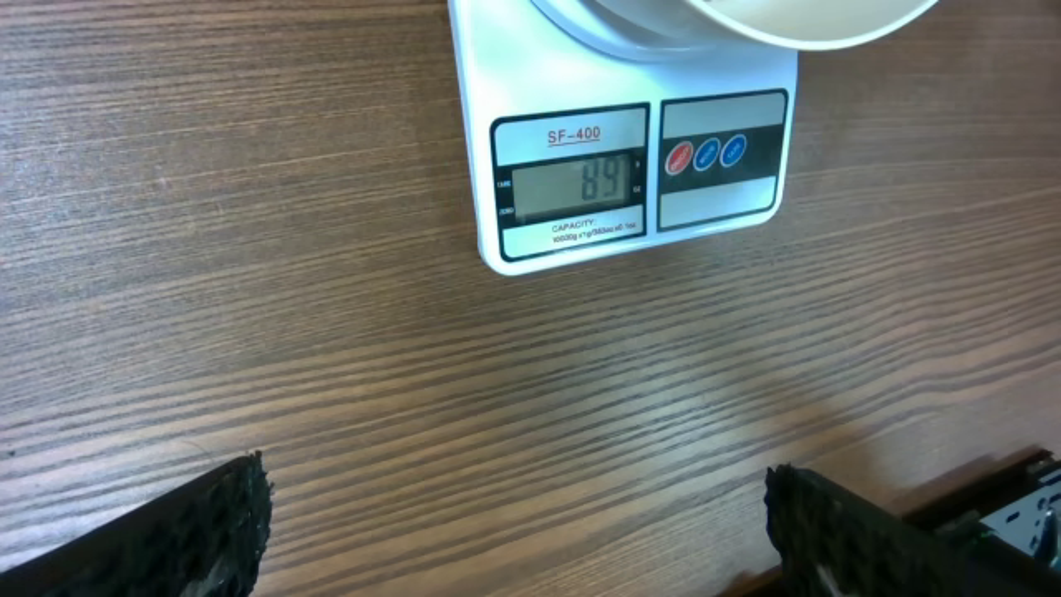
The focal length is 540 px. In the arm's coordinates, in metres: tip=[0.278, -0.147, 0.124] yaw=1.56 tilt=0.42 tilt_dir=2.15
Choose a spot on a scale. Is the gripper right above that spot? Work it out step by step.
Scale: pixel (627, 121)
Where the gripper would land: (410, 308)
Offset right in the picture ≈ 0.085 m
Offset up in the picture ≈ 0.075 m
Picture right, in the arm's axes = (cos(yaw), sin(yaw)) = (cos(1.56), sin(1.56)) = (0.011, 1.000)
Picture up, in the arm's axes = (-sin(yaw), cos(yaw)) = (-1.000, 0.011)
Move = offset right * picture right + offset up * picture up = 0.085 * (0.011, 1.000) + 0.075 * (-1.000, 0.011) = (-0.074, 0.086) m
New position = tip + move = (0.278, -0.147) + (-0.074, 0.086) = (0.204, -0.061) m
Length of the move = sqrt((-0.074)^2 + 0.086^2) = 0.113 m
Lined up (within 0.02 m)? 0.113 >= 0.02, so no
